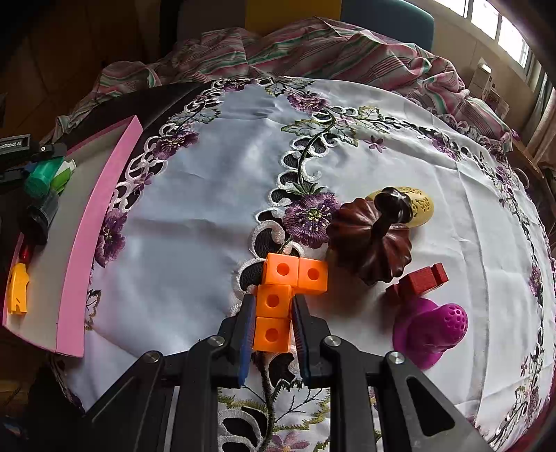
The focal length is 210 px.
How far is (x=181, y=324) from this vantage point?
12.8cm

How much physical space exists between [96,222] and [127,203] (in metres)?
0.039

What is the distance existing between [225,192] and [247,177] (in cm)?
2.6

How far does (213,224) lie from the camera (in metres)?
0.165

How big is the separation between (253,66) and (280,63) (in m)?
0.076

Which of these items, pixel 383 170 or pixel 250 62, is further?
pixel 250 62

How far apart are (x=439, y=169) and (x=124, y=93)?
80.2 centimetres

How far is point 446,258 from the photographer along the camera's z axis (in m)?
0.153

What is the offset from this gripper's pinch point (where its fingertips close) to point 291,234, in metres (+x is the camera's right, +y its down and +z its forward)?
(0.013, -0.043, 0.033)

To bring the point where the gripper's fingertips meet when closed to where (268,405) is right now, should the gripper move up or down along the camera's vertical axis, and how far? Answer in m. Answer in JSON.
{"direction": "down", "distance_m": 0.064}

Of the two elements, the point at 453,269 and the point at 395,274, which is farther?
the point at 453,269

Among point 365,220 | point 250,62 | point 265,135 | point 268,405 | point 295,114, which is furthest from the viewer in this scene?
point 250,62

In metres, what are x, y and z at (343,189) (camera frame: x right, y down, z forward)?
(0.065, -0.050, 0.187)

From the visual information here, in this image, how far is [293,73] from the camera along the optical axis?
1.388 ft

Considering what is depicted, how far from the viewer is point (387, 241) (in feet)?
0.400

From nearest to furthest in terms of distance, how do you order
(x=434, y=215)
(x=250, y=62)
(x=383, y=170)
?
(x=434, y=215) < (x=383, y=170) < (x=250, y=62)

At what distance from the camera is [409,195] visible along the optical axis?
0.503ft

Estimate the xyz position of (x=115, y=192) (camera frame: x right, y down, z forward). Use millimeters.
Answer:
(-173, -56, 183)

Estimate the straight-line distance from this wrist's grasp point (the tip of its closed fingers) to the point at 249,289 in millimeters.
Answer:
22

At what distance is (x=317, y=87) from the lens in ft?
0.949

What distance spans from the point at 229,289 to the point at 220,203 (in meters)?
0.075

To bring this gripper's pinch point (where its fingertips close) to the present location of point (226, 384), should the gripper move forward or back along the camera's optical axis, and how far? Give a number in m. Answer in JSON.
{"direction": "back", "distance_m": 0.066}

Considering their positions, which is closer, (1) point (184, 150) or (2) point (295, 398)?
(2) point (295, 398)

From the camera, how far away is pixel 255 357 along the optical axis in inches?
4.71

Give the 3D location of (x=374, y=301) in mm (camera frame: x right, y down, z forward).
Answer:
(73, 42, 138)

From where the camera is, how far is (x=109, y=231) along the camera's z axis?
0.519 ft
